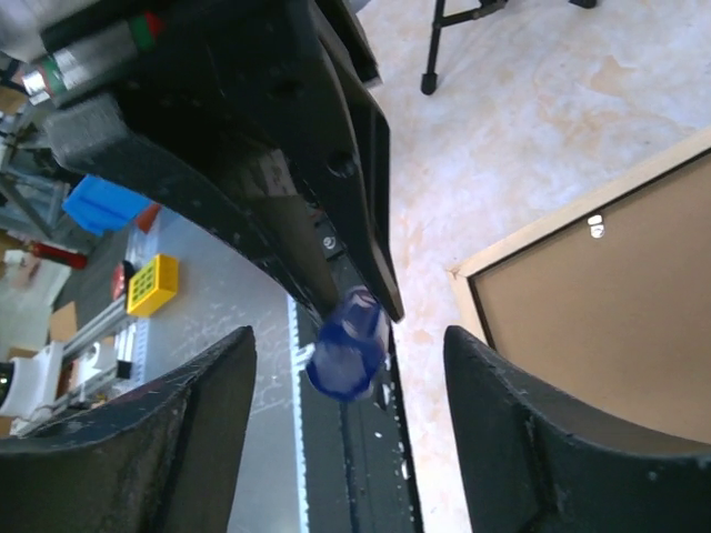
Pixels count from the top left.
What's the camera depth reading for the spot at pixel (43, 249)? Answer in a sentence. -> The spot at pixel (43, 249) has a depth from the camera of 3746 millimeters.
The spot at pixel (221, 48) is how far from the camera? Answer in a sentence. -> In this image, the depth of the spot at pixel (221, 48) is roughly 99 millimeters.
The spot at pixel (226, 514) and the spot at pixel (460, 166): which is further from the camera? Answer in a sentence. -> In terms of distance to the camera, between the spot at pixel (226, 514) and the spot at pixel (460, 166) the larger belongs to the spot at pixel (460, 166).
For this photo, is the spot at pixel (262, 158) or the spot at pixel (444, 277) closer to the camera? Answer in a sentence. -> Between the spot at pixel (444, 277) and the spot at pixel (262, 158), the nearer to the camera turns out to be the spot at pixel (262, 158).
Can you tell how far the spot at pixel (436, 472) is from the camera? Answer in a sentence. -> Looking through the camera, the spot at pixel (436, 472) is about 372 millimeters away.
